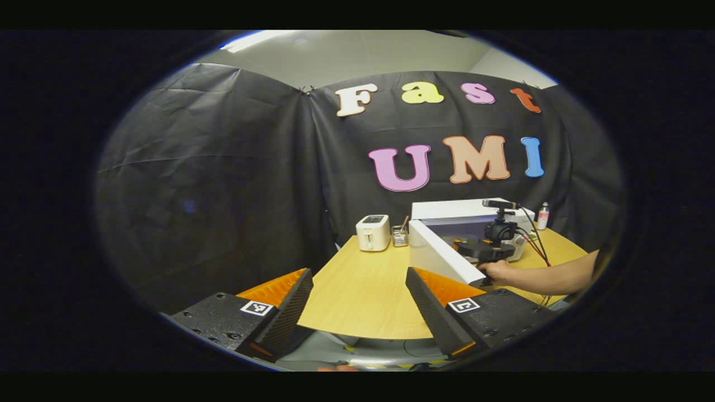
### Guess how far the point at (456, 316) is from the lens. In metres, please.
about 0.061m

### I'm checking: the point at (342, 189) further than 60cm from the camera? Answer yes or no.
yes

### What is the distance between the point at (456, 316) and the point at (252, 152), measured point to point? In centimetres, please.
about 80.0cm

